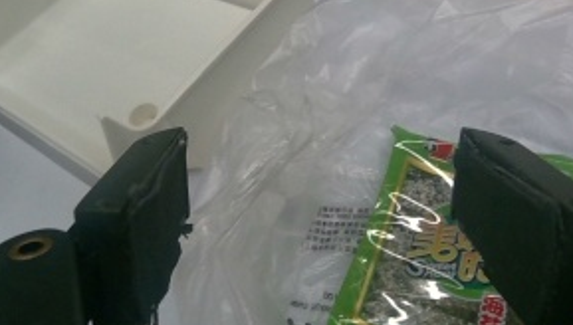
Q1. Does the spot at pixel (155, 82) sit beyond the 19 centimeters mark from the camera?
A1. Yes.

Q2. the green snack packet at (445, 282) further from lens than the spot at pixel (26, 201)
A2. No.

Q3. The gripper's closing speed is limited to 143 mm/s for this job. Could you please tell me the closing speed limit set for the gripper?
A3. 143 mm/s

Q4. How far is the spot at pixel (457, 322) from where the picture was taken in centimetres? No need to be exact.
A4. 20 centimeters.

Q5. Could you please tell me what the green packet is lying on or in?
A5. The green packet is lying on or in crumpled clear plastic.

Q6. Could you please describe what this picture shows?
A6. A close view between two dark gripper fingers shows a shiny green packet with a dark pattern and printed characters, crumpled clear plastic, and part of a white tray-like object.

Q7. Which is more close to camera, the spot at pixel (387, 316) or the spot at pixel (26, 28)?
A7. The spot at pixel (387, 316).

